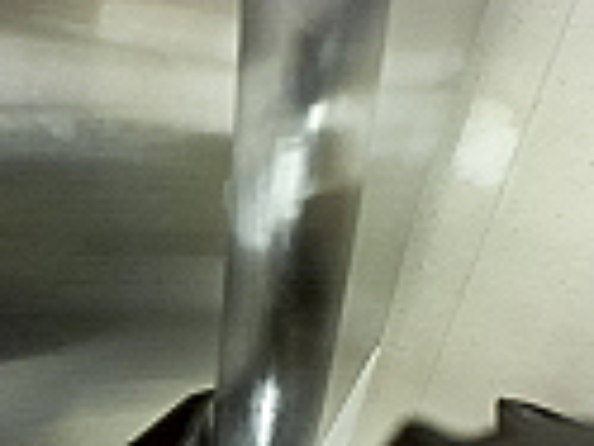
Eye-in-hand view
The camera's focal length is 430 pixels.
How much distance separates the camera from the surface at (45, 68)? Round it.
5 in
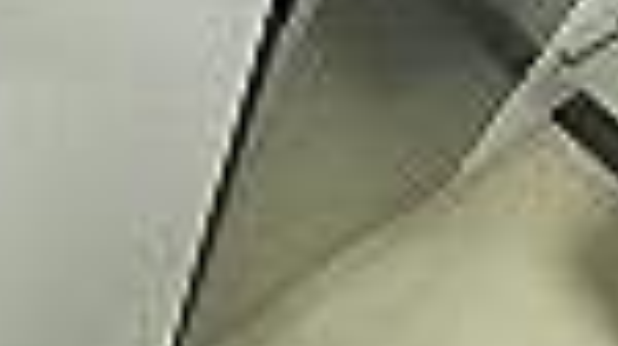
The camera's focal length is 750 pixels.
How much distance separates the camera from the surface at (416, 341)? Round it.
48 in
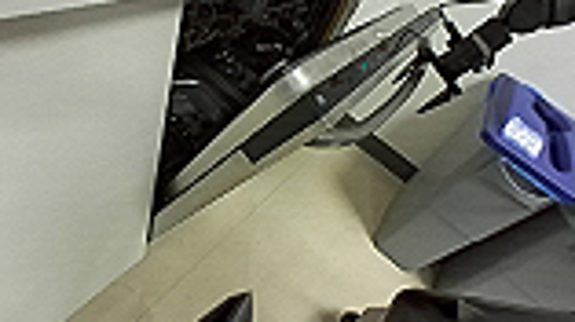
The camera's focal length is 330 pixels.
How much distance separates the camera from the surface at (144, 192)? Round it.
26 in
